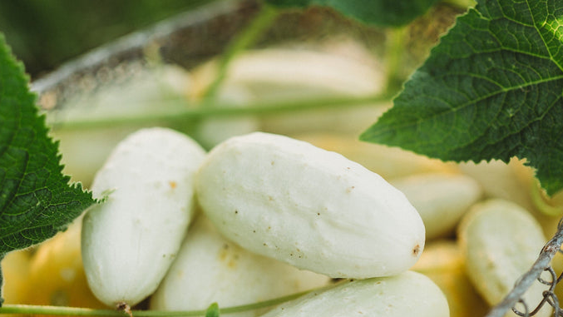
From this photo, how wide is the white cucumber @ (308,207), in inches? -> I'd put it at 2.0 inches.
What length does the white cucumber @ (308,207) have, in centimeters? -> My estimate is 10.1 centimeters.
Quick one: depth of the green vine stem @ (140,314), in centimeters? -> Roughly 43.8 centimeters from the viewpoint.
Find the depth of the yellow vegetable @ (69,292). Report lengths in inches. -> Roughly 18.8 inches.
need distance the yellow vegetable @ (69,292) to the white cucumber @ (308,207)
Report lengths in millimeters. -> Just about 131 millimeters.
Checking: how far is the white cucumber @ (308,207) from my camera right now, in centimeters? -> 42.0 centimeters, roughly.
